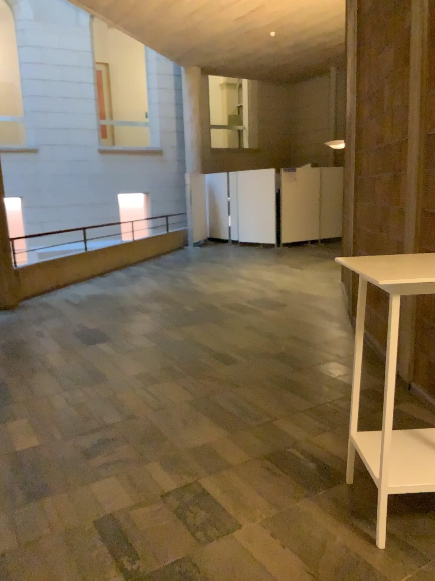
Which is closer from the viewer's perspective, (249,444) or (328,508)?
(328,508)

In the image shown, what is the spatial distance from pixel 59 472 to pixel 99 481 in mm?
272

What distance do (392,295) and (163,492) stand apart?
153 centimetres

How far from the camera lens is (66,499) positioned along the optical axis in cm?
246

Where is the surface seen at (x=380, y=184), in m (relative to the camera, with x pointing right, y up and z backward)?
(1.47, 0.90, -4.36)

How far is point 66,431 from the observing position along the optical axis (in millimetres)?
3154

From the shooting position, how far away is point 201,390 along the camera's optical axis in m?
3.73

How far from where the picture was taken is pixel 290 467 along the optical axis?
2.66 m

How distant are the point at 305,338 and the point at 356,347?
2.52 m

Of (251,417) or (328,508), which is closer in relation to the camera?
(328,508)

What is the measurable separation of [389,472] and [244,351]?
8.25 feet

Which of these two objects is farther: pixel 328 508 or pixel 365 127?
pixel 365 127

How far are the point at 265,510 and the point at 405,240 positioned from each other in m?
2.26

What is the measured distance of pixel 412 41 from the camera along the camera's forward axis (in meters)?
3.22

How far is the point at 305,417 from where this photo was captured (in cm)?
322

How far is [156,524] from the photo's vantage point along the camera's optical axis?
225 centimetres

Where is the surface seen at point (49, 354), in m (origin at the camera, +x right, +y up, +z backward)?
(-1.61, -0.67, -4.68)

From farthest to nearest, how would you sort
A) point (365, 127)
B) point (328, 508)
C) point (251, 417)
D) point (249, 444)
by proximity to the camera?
point (365, 127)
point (251, 417)
point (249, 444)
point (328, 508)

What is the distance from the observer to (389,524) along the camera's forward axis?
7.21 feet

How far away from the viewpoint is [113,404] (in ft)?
11.6

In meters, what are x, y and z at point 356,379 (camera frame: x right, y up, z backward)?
(0.68, -0.47, -2.39)

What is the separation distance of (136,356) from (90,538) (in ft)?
7.91

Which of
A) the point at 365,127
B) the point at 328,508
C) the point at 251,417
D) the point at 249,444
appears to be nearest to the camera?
the point at 328,508
